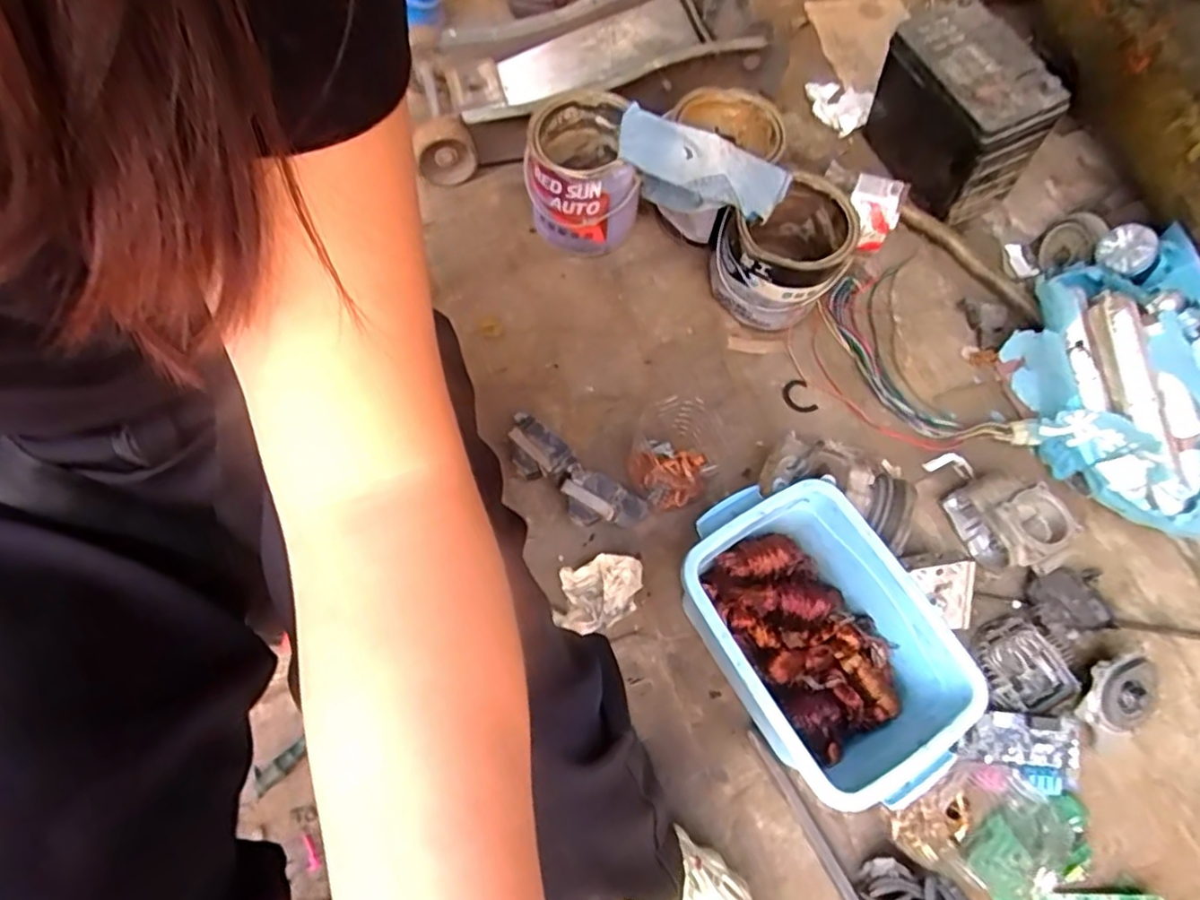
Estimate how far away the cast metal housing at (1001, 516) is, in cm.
80.3
